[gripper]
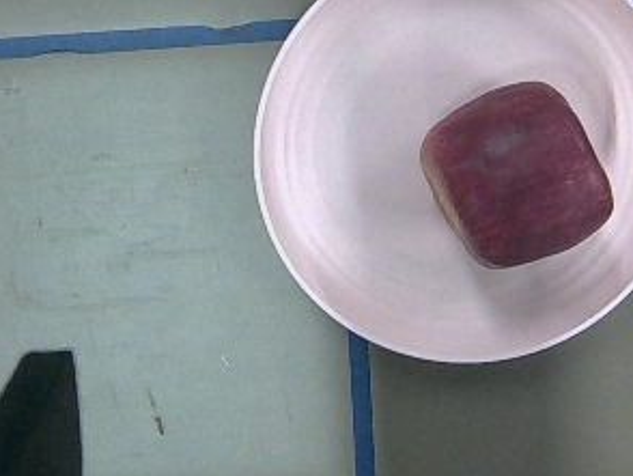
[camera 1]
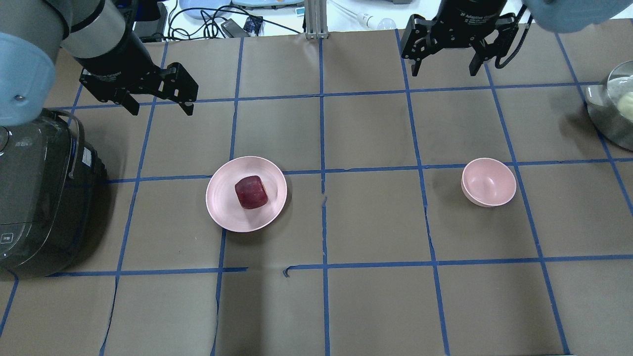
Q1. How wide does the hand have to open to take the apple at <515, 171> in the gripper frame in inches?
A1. 2.6

